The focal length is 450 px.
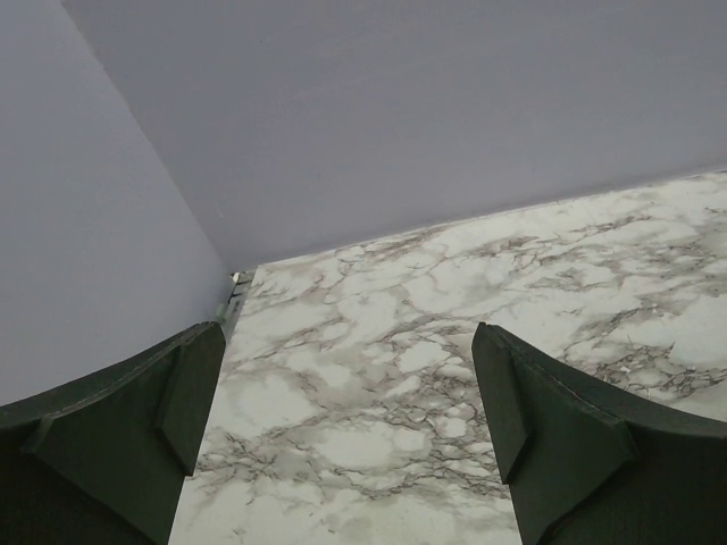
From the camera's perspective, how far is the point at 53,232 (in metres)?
0.451

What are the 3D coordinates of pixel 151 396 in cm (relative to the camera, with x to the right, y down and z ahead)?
(-5.0, 2.7, 10.2)

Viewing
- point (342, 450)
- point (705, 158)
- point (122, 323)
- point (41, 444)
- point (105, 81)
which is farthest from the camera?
point (705, 158)

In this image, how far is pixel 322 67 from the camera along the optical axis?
0.568m

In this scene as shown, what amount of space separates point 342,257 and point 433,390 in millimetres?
299

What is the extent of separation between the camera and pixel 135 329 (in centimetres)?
53.6

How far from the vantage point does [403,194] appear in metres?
0.678

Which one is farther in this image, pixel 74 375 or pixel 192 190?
pixel 192 190

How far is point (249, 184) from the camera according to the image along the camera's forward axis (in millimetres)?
676

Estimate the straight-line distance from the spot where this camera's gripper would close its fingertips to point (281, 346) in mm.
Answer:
452

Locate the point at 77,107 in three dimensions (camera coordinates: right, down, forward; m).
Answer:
(-0.338, -0.200, 0.514)

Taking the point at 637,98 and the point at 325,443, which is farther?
the point at 637,98

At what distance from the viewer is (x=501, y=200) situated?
676mm

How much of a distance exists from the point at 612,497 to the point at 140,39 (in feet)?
2.192

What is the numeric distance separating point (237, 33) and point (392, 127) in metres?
0.227

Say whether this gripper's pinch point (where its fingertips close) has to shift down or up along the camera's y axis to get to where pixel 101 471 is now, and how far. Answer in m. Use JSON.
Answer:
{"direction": "down", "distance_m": 0.018}

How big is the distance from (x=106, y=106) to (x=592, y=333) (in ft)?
2.098

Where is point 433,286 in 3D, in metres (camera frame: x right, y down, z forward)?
(0.087, 0.011, 0.590)

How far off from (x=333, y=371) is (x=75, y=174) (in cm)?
36.7

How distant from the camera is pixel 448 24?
0.529 m

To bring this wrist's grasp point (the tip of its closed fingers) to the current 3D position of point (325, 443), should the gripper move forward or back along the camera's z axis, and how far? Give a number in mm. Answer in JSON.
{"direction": "forward", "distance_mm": 304}

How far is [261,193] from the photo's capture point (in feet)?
2.248

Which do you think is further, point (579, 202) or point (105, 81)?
point (579, 202)

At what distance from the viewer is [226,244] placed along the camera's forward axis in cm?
74.5

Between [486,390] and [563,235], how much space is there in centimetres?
52.0

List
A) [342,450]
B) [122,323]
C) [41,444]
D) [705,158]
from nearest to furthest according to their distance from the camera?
[41,444] < [342,450] < [122,323] < [705,158]

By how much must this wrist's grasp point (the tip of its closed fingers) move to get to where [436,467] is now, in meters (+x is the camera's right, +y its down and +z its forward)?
(0.070, 0.152, 0.252)
